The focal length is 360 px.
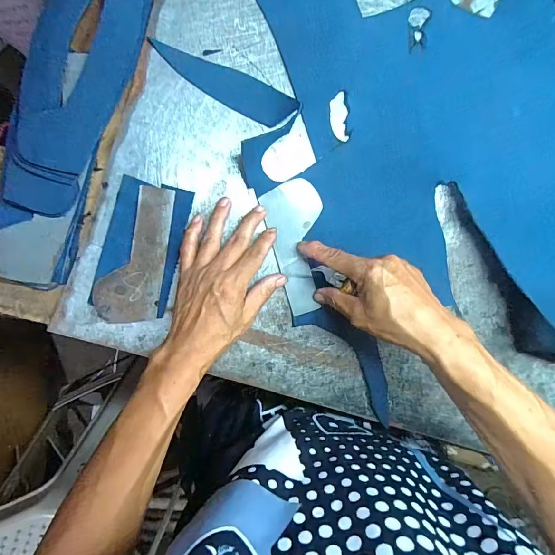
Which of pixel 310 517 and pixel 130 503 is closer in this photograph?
pixel 310 517

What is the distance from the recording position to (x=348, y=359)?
416mm

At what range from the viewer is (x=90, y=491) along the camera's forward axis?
289mm

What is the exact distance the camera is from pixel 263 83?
0.377 metres

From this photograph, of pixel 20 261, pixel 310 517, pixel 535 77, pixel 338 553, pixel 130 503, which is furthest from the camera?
pixel 535 77

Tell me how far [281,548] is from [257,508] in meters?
0.031

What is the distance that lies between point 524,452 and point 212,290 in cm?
29.4

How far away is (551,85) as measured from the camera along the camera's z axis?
412mm

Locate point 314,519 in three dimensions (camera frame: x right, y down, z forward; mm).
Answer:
(26, 173, 261)

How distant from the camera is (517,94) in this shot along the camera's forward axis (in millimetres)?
408

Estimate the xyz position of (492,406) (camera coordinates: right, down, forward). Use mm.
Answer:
(175, 104, 296)

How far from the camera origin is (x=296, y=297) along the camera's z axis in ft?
1.317

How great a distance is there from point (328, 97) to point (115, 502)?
1.383 feet

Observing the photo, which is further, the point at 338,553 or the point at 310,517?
the point at 310,517

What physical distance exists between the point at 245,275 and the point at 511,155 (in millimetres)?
339

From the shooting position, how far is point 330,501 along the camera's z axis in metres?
0.272

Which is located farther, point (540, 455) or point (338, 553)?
point (540, 455)

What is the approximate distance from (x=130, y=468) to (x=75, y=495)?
1.70 inches

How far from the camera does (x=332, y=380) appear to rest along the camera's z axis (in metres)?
0.416

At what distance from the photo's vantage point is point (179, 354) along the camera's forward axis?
1.103 feet

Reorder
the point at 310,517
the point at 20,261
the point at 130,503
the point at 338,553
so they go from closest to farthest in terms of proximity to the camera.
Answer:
the point at 338,553 < the point at 310,517 < the point at 130,503 < the point at 20,261

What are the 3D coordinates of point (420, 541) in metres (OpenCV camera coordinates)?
(0.091, 0.167, 0.231)

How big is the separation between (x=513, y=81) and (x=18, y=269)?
55.9cm
